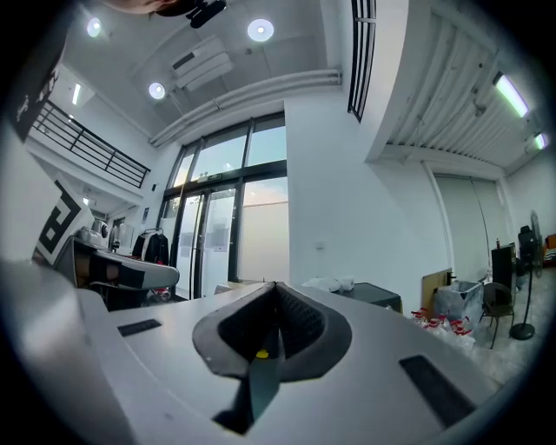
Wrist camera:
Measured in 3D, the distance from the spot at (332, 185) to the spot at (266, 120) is 2.55 metres.
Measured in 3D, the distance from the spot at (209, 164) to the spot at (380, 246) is 3.62 metres.
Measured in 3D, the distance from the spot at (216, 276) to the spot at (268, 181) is 1.89 metres.
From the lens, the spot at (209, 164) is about 2.82 metres away.
